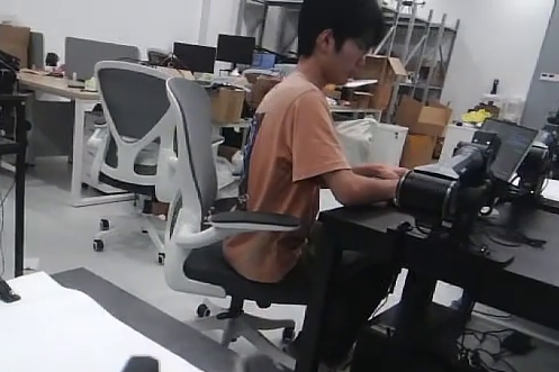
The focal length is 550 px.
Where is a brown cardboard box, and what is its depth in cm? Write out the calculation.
Position in the image: (422, 118)
Edges: (419, 134), (426, 106)
Span in pixels = sqrt((426 - 419)^2 + (134 - 106)^2) = 29 px
Real span: about 27.5 cm
Depth = focal length * real span / span in pixels = 550 * 27.5 / 29 = 521.6 cm
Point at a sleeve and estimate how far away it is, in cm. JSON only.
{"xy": [317, 154], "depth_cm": 147.7}
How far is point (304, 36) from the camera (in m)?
1.633
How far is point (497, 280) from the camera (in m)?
1.177
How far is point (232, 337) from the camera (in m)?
2.025
